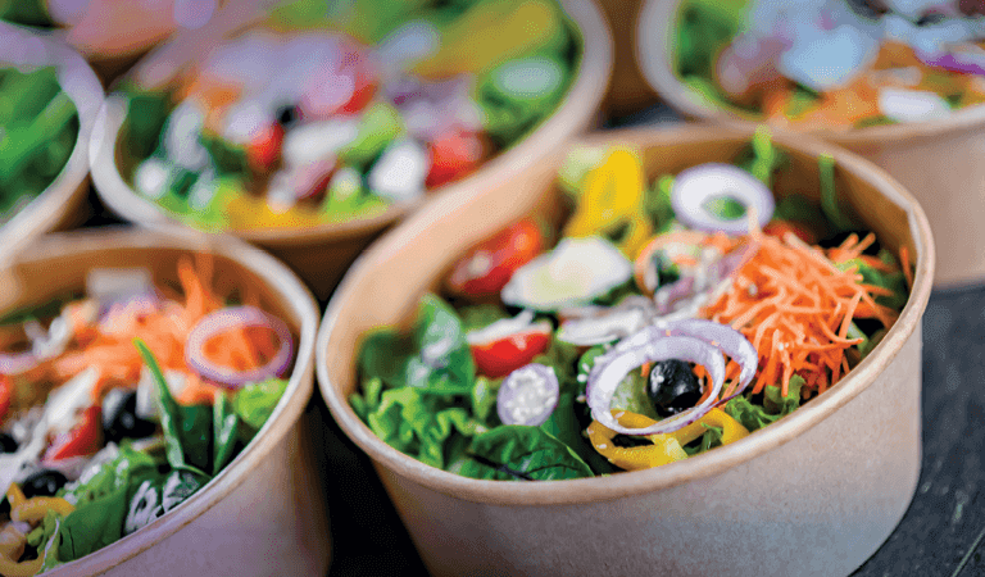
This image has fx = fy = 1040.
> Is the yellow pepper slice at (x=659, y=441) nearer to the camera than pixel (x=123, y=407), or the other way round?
The yellow pepper slice at (x=659, y=441)
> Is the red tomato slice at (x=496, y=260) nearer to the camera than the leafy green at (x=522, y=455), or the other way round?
The leafy green
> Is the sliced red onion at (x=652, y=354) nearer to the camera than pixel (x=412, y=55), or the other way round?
The sliced red onion at (x=652, y=354)
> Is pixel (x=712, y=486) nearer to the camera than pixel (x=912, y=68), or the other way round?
Pixel (x=712, y=486)
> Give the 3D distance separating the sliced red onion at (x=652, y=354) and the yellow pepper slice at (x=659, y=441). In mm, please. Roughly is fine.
26 mm
